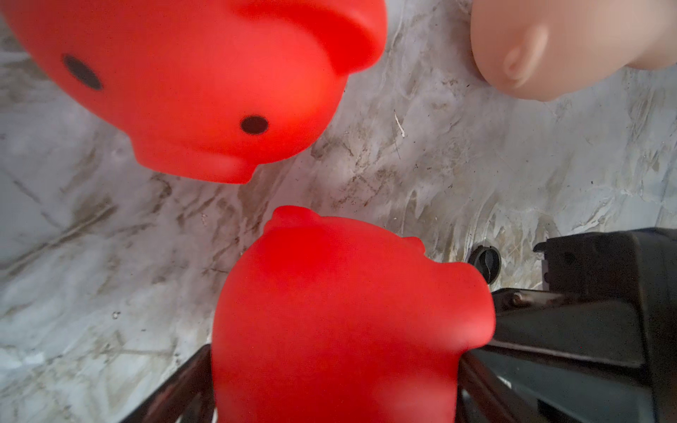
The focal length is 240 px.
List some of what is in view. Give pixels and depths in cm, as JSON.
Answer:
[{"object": "loose black plug", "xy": [483, 261], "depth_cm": 21.4}, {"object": "peach-pink piggy bank", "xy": [549, 47], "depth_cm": 13.2}]

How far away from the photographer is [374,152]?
6.69 inches

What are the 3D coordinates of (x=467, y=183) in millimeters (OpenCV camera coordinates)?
(114, -29, 205)

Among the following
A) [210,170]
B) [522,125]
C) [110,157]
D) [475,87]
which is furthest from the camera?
[522,125]

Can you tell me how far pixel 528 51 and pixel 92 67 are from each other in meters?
0.192

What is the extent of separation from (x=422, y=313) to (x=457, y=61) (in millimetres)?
197

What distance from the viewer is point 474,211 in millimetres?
211

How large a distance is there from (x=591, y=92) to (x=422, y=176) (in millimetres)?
236

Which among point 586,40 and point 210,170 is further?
point 586,40

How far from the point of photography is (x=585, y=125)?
0.258 m

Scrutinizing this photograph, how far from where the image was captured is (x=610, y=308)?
0.088 m

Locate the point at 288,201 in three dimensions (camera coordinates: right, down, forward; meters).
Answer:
(-0.029, -0.011, 0.152)

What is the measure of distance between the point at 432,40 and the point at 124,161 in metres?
0.212

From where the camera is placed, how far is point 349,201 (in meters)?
0.167

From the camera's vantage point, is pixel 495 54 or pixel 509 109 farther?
pixel 509 109

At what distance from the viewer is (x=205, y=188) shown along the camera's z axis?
0.134 m

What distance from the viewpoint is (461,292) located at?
7.9 cm

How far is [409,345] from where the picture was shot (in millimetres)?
71
